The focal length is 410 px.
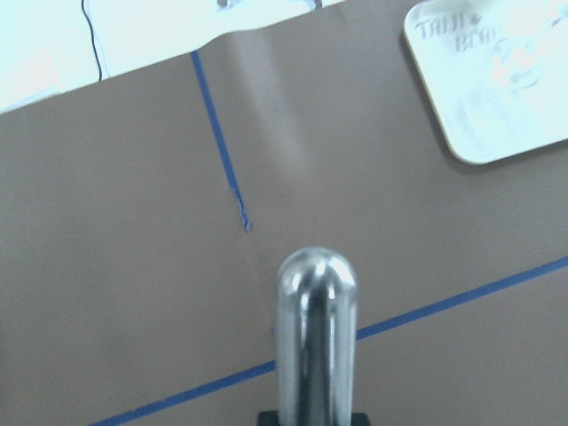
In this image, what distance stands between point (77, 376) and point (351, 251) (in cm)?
33.1

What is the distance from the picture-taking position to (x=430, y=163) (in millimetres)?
488

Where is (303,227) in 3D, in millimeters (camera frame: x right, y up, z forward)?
(22, -14, 477)

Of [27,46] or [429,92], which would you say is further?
[27,46]

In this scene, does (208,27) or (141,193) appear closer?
(141,193)

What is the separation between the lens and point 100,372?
0.45 metres

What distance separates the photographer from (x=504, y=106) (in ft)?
1.64

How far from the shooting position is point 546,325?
0.44 metres

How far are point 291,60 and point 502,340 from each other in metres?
0.41

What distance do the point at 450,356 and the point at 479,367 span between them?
31mm

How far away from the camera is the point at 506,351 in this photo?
43.2cm

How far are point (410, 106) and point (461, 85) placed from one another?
69 millimetres

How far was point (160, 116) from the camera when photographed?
52.1 centimetres

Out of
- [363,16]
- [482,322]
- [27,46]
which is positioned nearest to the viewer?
[482,322]

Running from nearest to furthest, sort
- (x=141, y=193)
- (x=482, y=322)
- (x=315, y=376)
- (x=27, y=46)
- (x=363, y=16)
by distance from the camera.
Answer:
(x=315, y=376) → (x=482, y=322) → (x=141, y=193) → (x=363, y=16) → (x=27, y=46)

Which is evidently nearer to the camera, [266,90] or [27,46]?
[266,90]

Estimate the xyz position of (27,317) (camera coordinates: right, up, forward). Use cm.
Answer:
(-29.3, -11.6, 46.8)

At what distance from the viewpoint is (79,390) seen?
0.45m

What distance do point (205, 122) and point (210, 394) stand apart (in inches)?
12.47

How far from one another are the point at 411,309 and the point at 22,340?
43.4 centimetres

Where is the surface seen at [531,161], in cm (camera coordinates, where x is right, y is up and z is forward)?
(28.9, 6.4, 48.2)

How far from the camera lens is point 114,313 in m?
0.46

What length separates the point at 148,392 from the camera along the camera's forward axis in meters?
0.44
